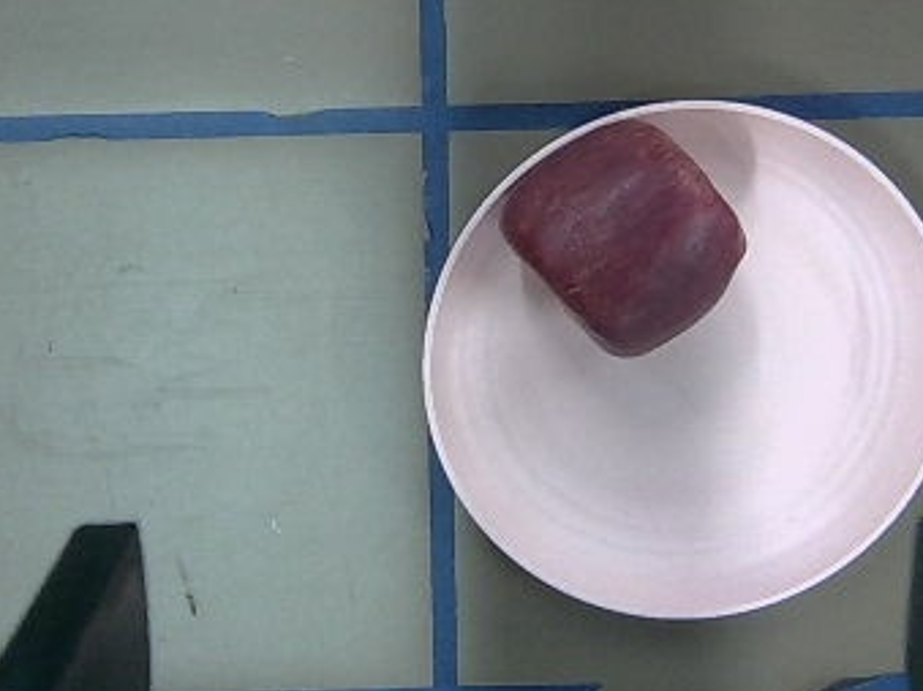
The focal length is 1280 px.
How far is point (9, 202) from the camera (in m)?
0.48
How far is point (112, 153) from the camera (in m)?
0.48
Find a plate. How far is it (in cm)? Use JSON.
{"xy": [711, 474], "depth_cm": 49.9}
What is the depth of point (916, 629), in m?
0.14
